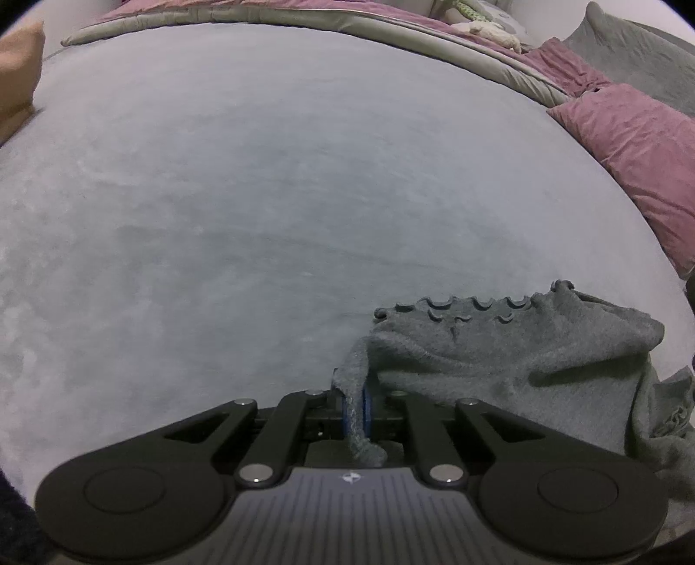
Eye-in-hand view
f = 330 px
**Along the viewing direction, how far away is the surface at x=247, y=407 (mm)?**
92 mm

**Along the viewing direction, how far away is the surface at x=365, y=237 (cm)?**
23.1 cm

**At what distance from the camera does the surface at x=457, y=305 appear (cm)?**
17.8 cm

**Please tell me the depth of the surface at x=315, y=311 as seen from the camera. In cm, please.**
18.9 cm

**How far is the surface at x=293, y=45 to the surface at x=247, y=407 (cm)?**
72.0 cm

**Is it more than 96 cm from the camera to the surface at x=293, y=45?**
no

